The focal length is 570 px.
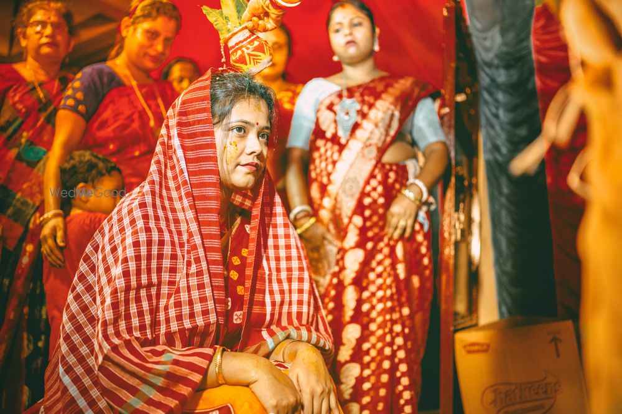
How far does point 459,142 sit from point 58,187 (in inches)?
60.7

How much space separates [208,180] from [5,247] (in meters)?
0.94

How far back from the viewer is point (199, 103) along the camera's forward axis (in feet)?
6.10

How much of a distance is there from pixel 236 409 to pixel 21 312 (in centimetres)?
105

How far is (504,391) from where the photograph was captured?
2.01 m

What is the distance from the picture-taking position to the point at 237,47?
214cm

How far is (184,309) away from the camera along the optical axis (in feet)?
5.51

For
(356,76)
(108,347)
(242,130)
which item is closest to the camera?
(108,347)

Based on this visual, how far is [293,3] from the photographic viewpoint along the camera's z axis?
7.32 feet

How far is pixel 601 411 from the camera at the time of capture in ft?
3.29

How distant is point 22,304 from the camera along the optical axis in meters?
2.11

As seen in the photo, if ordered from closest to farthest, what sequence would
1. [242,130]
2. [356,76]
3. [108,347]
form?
[108,347]
[242,130]
[356,76]

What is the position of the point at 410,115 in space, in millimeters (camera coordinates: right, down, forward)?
(384, -354, 2211)

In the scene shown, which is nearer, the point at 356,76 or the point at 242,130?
the point at 242,130

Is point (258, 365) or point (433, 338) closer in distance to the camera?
point (258, 365)

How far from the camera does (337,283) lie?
2119 millimetres

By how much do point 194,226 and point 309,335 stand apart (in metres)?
0.50

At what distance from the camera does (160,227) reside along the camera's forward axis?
1720 mm

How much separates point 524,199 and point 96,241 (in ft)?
5.11

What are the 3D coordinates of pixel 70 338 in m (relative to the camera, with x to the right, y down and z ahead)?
(-0.70, 0.38, 1.67)

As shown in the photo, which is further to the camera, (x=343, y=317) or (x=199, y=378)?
(x=343, y=317)

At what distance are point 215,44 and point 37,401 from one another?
145 centimetres

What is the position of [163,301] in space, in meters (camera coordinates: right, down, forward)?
(-0.43, 0.28, 1.68)
